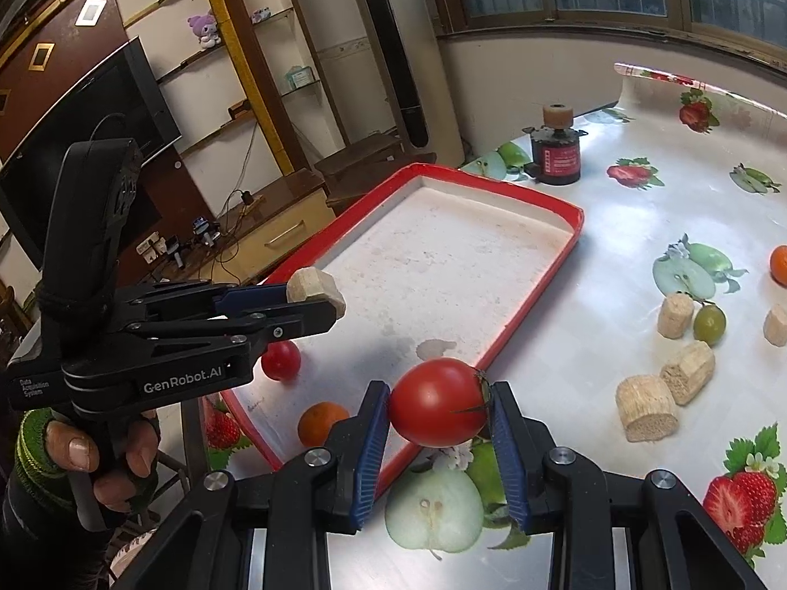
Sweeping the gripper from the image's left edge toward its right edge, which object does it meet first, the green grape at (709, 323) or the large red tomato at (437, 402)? the large red tomato
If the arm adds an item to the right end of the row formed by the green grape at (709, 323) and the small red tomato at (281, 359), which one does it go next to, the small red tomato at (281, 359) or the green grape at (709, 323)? the green grape
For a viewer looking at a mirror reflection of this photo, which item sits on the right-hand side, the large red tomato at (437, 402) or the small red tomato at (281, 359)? the small red tomato
